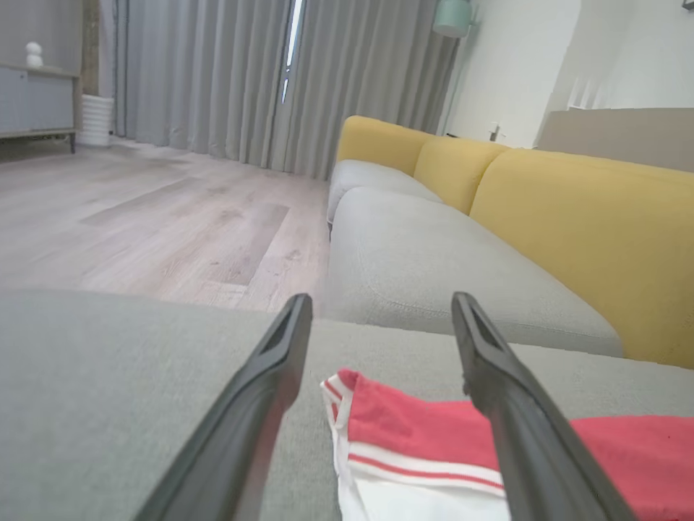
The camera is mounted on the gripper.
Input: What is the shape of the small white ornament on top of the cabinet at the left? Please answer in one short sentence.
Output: It looks like two rounded balls stacked one on the other.
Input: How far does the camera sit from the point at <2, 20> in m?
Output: approx. 2.09m
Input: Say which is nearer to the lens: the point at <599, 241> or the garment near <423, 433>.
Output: the garment near <423, 433>
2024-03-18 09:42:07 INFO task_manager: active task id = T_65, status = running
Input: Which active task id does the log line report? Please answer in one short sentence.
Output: The log line reports the active task id T_65.
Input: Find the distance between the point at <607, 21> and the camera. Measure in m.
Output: approx. 1.54m
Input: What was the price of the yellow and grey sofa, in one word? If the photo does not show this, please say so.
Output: Unknown
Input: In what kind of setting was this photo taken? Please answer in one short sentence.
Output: The photo was taken indoors, in what appears to be a living room.
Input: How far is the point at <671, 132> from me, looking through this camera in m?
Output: approx. 0.98m
